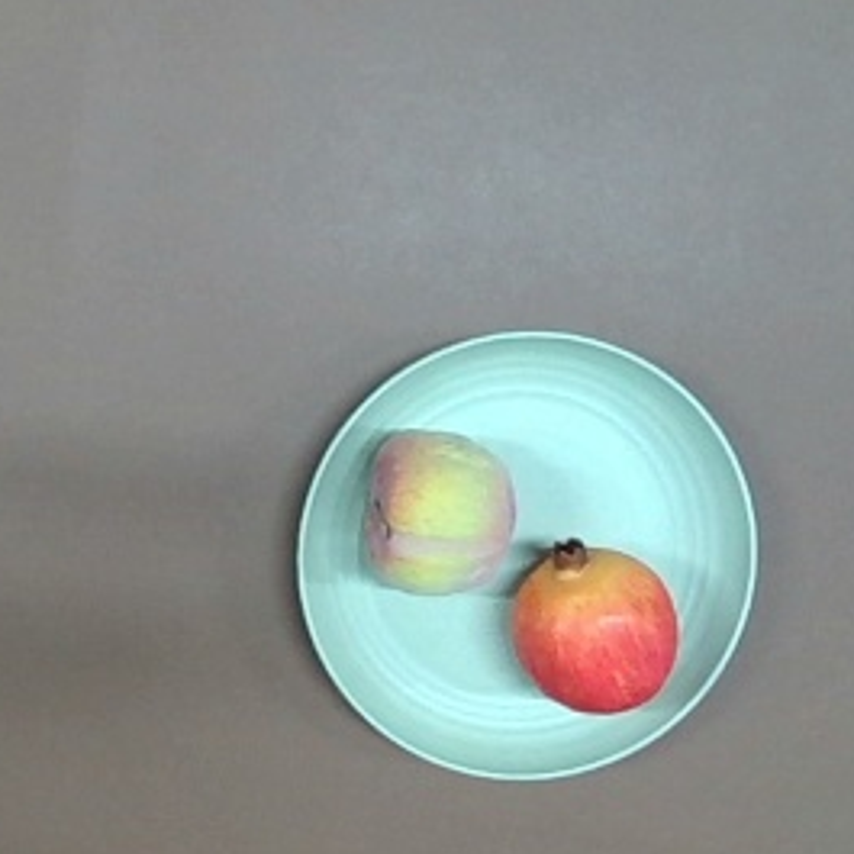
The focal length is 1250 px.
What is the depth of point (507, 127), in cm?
61.2
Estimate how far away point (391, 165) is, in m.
0.616
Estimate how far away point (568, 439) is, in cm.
63.0
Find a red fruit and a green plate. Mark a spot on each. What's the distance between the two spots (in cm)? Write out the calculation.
Red fruit: at (594, 626), depth ≈ 57.9 cm
Green plate: at (620, 439), depth ≈ 62.9 cm
Difference across the image ≈ 9.1 cm
Depth difference = 62.9 - 57.9 = 5.0 cm
Straight-line distance = sqrt(difference across the image^2 + depth difference^2) = sqrt(9.1^2 + 5.0^2) = 10.4 cm
